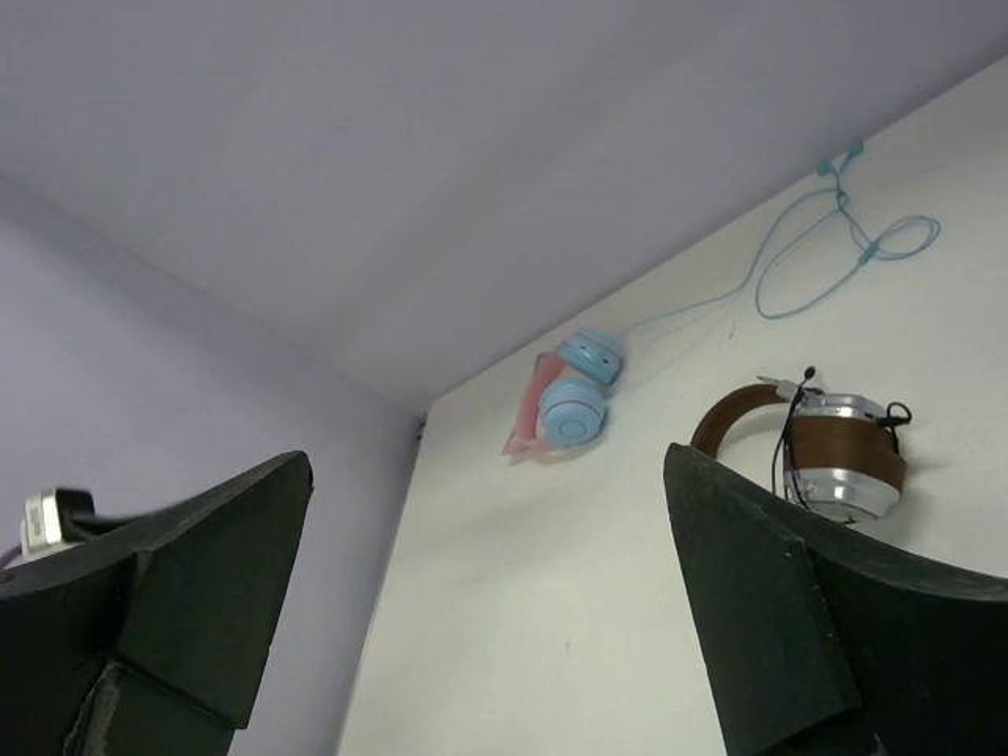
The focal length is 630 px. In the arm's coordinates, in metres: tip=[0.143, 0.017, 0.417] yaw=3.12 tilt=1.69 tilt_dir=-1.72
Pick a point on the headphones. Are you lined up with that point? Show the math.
Headphones: at (844, 468)
Where the gripper would land if lowered vertically: below the picture
Offset right in the picture ≈ 0.004 m
Offset up in the picture ≈ 0.197 m
Picture right, in the arm's axes = (cos(yaw), sin(yaw)) = (cos(3.12), sin(3.12)) = (-1.000, 0.022)
Picture up, in the arm's axes = (-sin(yaw), cos(yaw)) = (-0.022, -1.000)
Move = offset right · picture right + offset up · picture up = 0.004 · (-1.000, 0.022) + 0.197 · (-0.022, -1.000) = (-0.008, -0.197) m
Goal = tip + move = (0.143, 0.017) + (-0.008, -0.197) = (0.135, -0.180) m
Length of the move = √((-0.008)² + (-0.197)²) = 0.197 m
Lined up (within 0.02 m)? 0.197 ≥ 0.02, so no
